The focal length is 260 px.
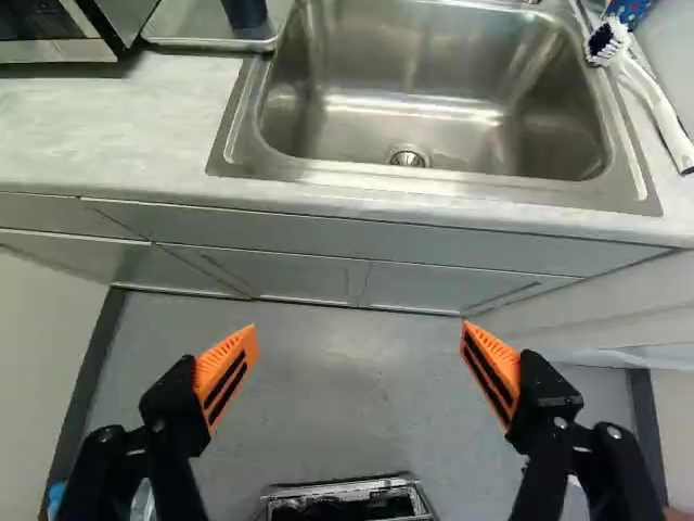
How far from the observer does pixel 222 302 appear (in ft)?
3.708

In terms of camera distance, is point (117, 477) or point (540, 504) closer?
point (540, 504)

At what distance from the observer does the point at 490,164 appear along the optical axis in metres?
0.613

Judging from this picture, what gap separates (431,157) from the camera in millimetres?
624

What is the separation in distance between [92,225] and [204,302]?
72.7 cm

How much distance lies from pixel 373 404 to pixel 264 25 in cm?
114.9

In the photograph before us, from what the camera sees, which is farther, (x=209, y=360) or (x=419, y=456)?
(x=419, y=456)

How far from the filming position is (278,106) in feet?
1.433

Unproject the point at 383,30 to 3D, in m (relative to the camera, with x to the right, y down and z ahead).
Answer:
(0.055, -0.503, 0.536)

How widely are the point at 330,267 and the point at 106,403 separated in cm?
113.4

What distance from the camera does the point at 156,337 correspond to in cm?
107.5

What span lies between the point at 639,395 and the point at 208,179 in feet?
5.728

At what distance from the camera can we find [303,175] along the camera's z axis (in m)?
0.352

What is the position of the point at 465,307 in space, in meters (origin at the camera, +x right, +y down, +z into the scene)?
(0.391, 0.134, 0.935)

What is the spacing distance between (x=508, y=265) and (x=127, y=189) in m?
0.632

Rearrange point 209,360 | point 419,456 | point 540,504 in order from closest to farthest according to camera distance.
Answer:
point 540,504, point 209,360, point 419,456

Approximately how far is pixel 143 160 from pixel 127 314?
1067mm

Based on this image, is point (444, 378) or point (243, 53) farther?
point (444, 378)

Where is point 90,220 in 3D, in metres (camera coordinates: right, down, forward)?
(-0.465, -0.087, 0.442)

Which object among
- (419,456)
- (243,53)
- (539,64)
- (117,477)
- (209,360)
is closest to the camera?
(117,477)

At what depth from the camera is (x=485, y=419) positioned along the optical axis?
40.70 inches

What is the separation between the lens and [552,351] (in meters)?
0.664

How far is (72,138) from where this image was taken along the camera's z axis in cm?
36.4
